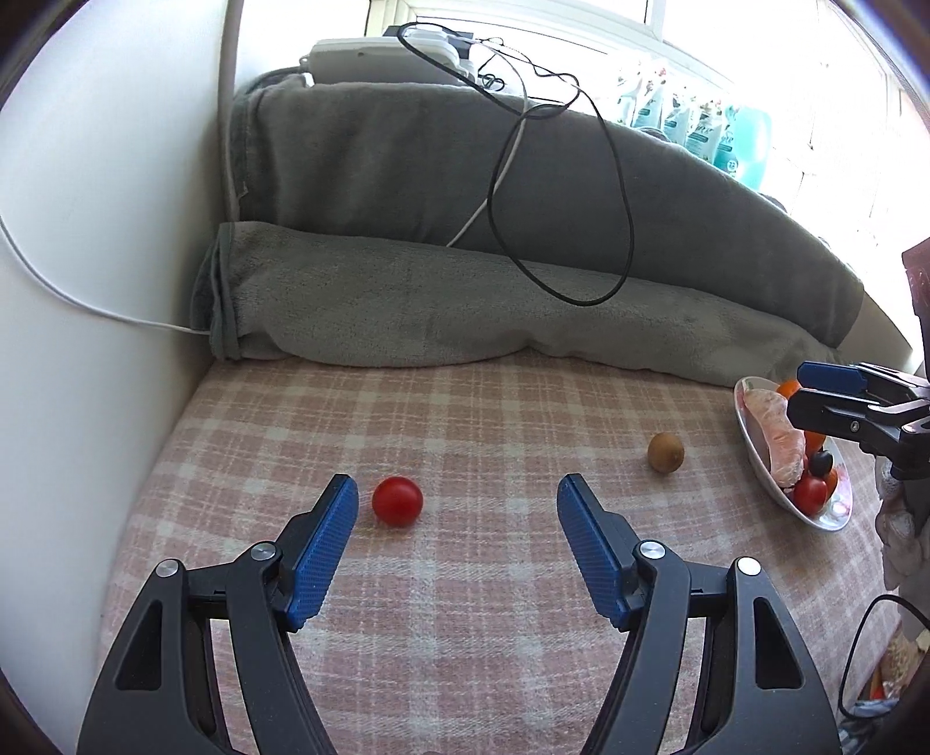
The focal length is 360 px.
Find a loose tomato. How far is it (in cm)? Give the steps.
Location: (397, 501)
Edges: (371, 502), (423, 502)
Apparent size = 423 − 371 = 52 px
True size ≈ 2.5 cm
Depth = focal length × true size ÷ apparent size = 360 × 2.5 ÷ 52 = 17.3 cm
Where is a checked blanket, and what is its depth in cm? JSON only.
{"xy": [465, 639], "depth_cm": 13.0}
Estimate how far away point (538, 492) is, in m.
0.196
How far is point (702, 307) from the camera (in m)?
0.275
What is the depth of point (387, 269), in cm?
24.6
